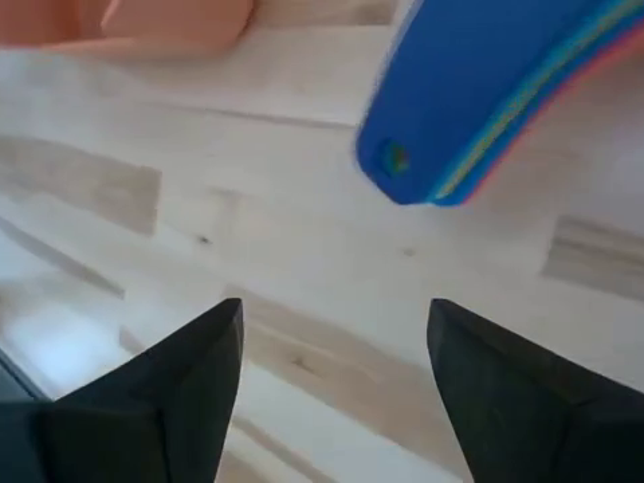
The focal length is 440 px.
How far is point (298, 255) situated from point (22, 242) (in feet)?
1.123

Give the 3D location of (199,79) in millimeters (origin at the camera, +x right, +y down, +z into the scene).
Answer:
(-74, -98, 258)

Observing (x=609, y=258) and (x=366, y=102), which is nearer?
(x=609, y=258)

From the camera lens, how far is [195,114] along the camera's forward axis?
0.261 metres

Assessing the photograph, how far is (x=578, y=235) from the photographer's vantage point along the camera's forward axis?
0.501ft

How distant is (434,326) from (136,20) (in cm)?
17.6

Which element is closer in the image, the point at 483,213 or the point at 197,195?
the point at 483,213

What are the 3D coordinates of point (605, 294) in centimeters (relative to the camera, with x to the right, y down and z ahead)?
(9.5, 1.8, 14.9)

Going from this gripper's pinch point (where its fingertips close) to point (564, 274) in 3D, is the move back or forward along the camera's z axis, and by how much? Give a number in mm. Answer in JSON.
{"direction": "forward", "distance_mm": 46}

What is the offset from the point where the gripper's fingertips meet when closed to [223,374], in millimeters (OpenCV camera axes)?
(-24, 7, -25)

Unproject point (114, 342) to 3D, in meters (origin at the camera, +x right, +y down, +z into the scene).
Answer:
(-0.158, 0.077, 0.319)

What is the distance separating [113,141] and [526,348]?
0.316 m

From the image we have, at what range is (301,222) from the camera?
0.718ft

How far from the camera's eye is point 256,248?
236 mm

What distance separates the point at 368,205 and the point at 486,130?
9.0 centimetres

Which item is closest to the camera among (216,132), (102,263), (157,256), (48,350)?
(216,132)

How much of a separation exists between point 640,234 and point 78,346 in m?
0.381

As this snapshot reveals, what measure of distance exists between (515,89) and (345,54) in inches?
4.56

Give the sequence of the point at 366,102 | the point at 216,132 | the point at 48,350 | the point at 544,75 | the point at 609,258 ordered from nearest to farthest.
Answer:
the point at 544,75, the point at 609,258, the point at 366,102, the point at 216,132, the point at 48,350

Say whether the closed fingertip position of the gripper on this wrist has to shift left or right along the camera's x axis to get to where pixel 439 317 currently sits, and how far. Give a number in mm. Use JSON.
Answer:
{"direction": "right", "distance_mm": 22}

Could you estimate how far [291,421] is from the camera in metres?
0.225

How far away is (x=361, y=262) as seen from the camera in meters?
0.200

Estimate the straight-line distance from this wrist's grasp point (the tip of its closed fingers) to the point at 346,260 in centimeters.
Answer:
9.6

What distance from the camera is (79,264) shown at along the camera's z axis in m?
0.346

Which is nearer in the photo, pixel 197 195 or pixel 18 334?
pixel 197 195

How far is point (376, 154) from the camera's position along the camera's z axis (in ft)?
0.422

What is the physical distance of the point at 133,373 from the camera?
0.065 m
